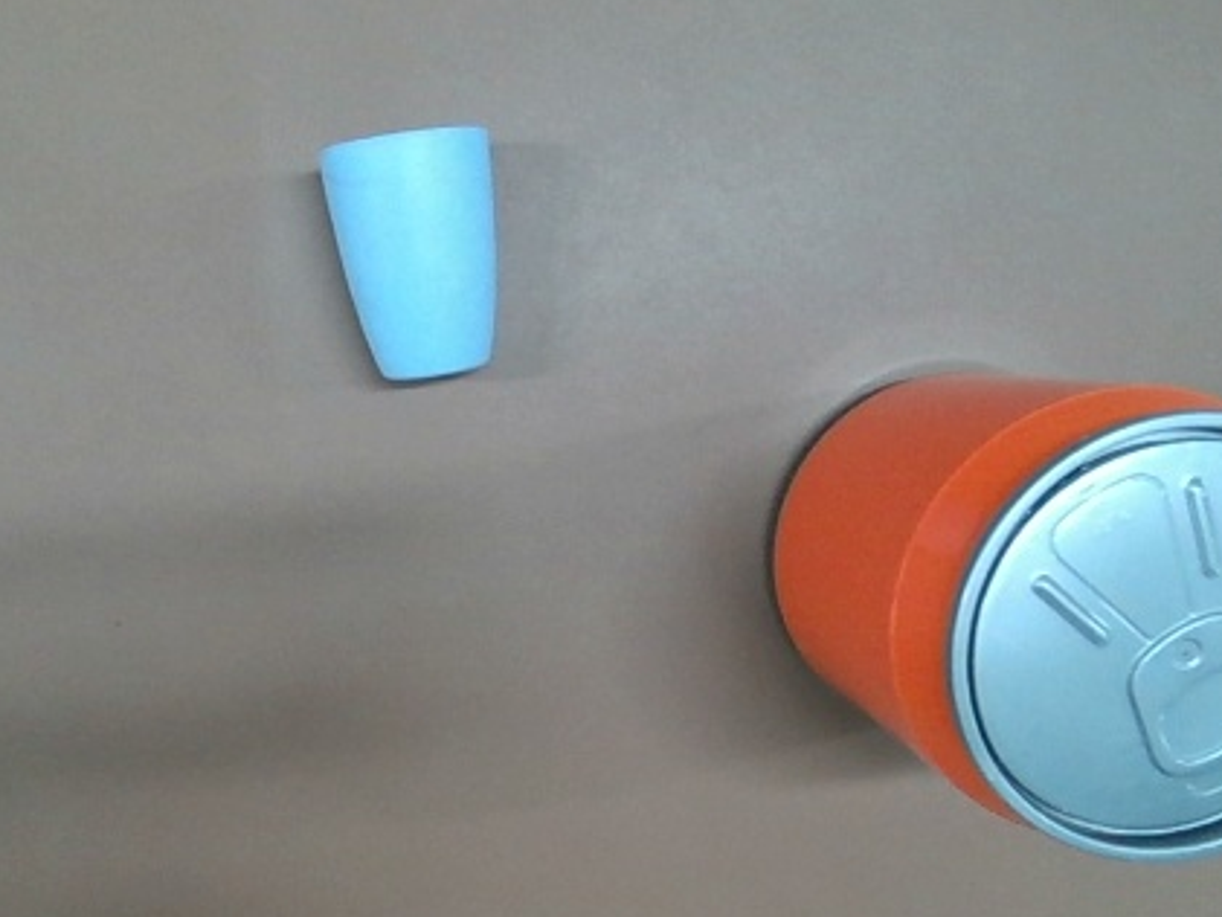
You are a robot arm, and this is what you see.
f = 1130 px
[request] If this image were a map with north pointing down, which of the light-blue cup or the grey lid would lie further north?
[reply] the grey lid
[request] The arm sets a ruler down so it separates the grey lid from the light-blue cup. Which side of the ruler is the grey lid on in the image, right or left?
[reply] right
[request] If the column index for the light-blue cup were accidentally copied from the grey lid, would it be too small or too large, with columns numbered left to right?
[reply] too large
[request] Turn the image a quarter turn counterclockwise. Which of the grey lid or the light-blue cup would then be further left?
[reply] the light-blue cup
